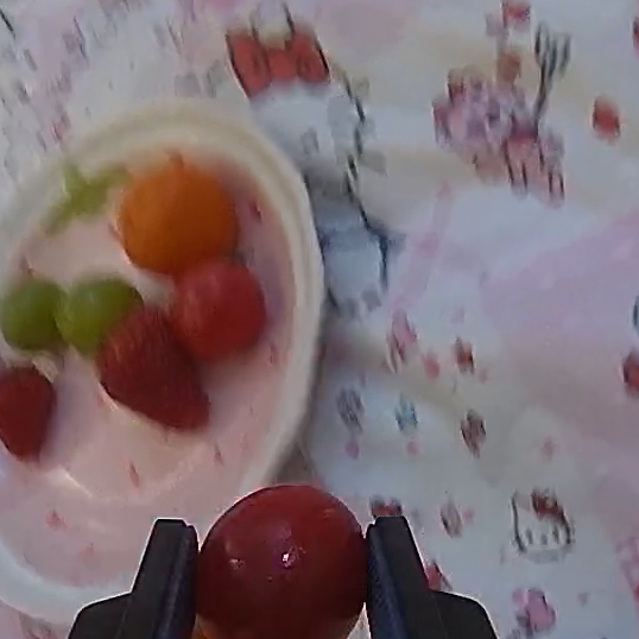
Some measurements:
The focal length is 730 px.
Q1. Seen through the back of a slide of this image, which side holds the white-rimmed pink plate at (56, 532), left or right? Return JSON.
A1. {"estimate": "right"}

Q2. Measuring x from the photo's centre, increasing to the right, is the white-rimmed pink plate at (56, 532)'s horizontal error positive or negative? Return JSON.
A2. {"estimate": "negative"}

